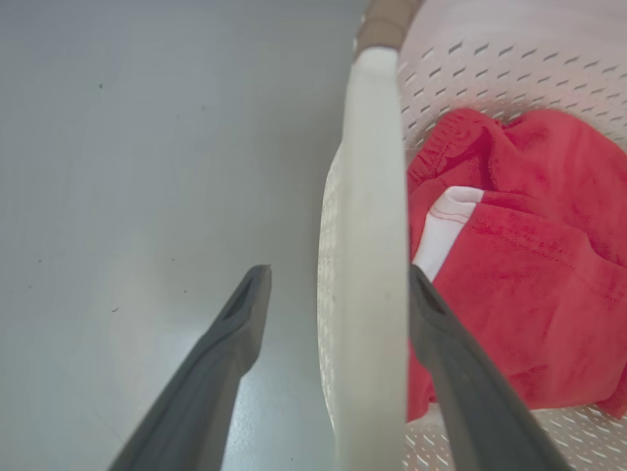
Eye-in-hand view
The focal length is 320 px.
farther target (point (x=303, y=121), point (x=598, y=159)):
point (x=303, y=121)
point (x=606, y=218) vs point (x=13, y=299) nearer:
point (x=606, y=218)
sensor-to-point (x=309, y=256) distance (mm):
223
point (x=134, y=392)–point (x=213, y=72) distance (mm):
219
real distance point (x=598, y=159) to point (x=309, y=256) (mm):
186
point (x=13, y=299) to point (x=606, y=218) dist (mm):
365
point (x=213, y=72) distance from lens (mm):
222
